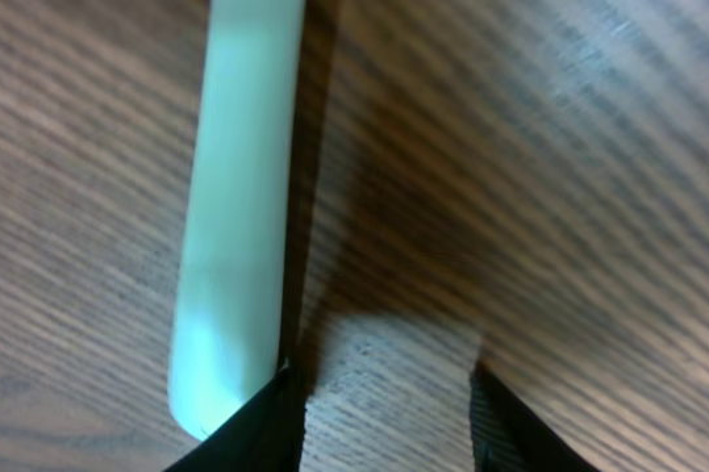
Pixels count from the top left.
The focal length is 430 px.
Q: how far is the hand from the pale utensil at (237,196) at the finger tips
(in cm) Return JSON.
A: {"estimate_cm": 5.2}
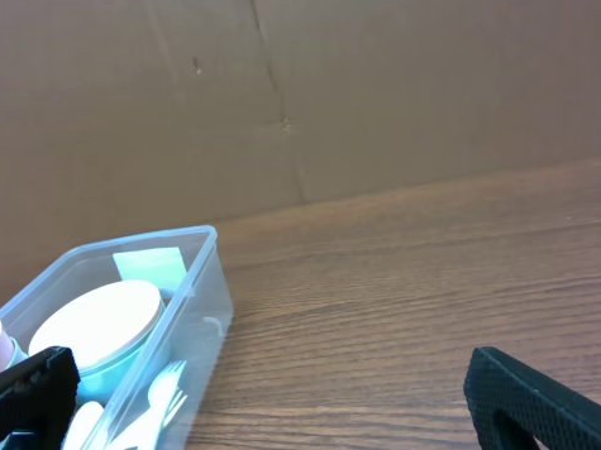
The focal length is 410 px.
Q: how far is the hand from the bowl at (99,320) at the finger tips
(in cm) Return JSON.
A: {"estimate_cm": 32.3}
